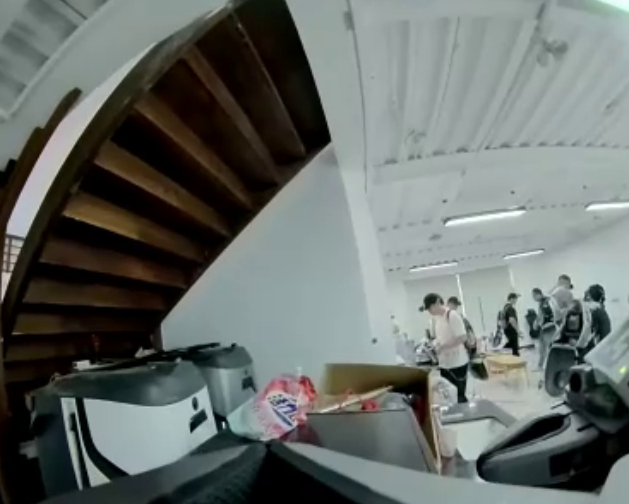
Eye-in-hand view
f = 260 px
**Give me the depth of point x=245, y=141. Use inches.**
57.2 inches

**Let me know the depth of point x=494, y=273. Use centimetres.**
489.4 centimetres

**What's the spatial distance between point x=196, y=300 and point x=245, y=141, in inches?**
49.1 inches

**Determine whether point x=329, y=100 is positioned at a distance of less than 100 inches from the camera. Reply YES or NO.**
YES

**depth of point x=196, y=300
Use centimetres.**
189.8 centimetres

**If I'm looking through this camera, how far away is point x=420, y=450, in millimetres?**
458 millimetres

